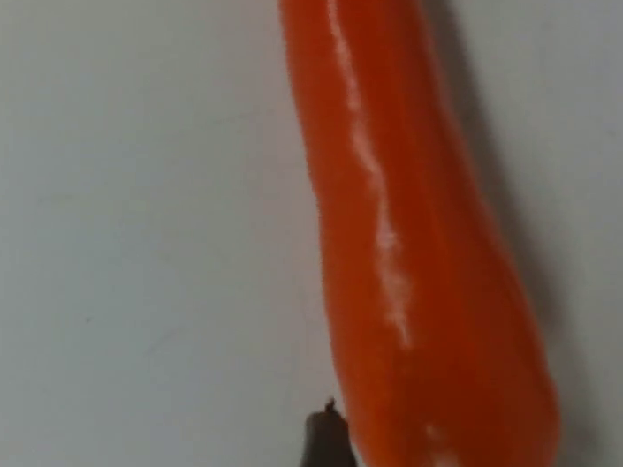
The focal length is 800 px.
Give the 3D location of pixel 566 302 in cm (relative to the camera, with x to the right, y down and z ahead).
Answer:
(5.9, 1.6, 19.2)

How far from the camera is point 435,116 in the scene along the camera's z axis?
6.34 inches

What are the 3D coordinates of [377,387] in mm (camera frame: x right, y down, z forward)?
(13, 30, 156)

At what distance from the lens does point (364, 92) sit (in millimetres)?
155

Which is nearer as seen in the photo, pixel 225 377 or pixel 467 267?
pixel 467 267

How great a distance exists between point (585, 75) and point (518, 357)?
71 mm

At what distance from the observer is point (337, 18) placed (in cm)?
15.4

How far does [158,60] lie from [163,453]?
0.09 m

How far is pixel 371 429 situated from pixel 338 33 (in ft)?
0.25

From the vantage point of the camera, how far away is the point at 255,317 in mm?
181

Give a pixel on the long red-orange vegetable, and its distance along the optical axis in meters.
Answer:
[406, 256], 0.153 meters

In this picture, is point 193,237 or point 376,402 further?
point 193,237

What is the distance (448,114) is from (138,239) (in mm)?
71

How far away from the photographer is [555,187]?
189mm

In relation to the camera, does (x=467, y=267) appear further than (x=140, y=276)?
No

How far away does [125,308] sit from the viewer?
176 millimetres

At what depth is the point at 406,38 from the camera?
160mm

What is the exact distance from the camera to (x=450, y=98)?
169 mm
